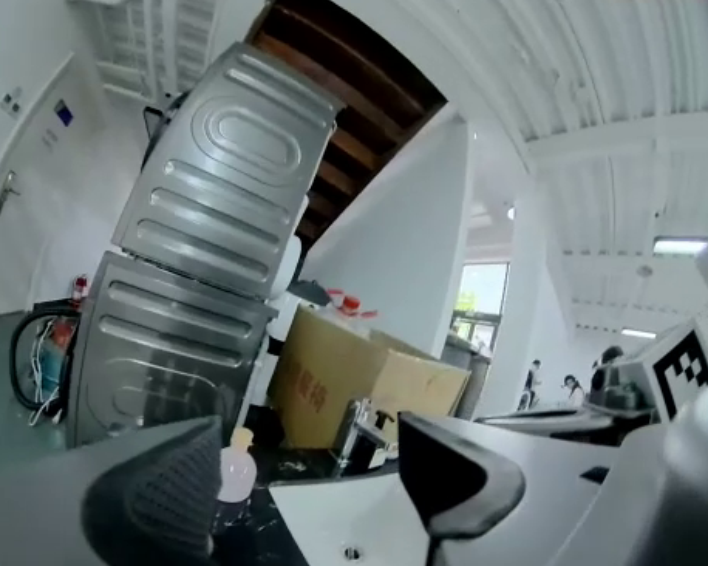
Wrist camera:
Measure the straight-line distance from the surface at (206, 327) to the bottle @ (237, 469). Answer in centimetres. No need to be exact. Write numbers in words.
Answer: Forty-two centimetres
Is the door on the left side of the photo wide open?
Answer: No, the door appears to be closed.
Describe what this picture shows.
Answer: A tilted wide-angle view past dark gripper fingers shows stacked grey metal appliances, a cardboard box and a staircase in a white-walled indoor space, with people in the background.
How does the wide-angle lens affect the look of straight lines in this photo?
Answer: They look curved and distorted.
